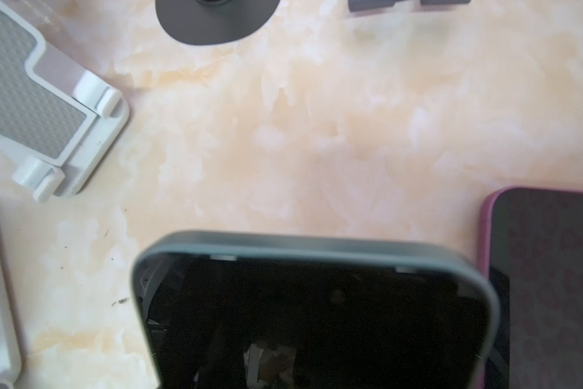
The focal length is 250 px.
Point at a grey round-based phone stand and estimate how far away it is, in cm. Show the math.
Location: (199, 22)
Edges: (159, 22), (265, 22)
Apparent size = 265 − 159 = 106 px
True size ≈ 6.7 cm
Distance = focal length × true size / apparent size = 250 × 6.7 / 106 = 15.8 cm
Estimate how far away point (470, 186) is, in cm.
11.8
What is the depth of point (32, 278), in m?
0.141
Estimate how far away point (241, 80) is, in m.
0.140
